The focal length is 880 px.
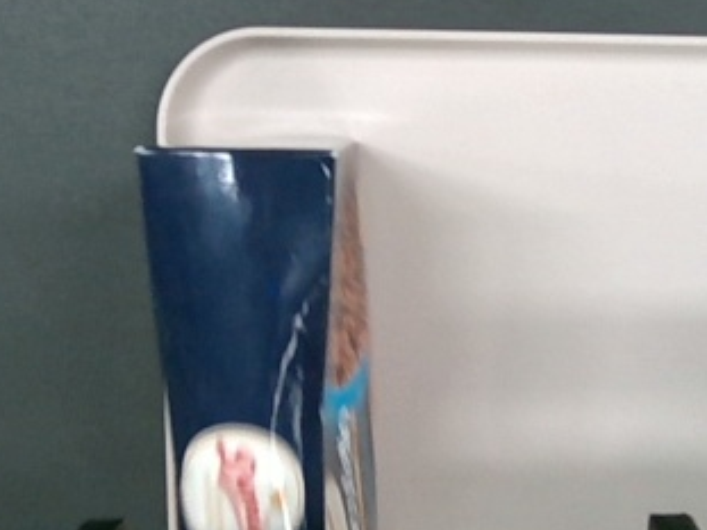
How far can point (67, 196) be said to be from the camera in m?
0.289

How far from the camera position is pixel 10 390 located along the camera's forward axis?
0.301m

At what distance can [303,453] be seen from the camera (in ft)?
0.622

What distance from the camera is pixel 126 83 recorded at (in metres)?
0.281

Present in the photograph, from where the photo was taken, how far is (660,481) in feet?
0.947

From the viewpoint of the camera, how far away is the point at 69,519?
0.306 meters

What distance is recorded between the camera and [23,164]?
0.947 ft
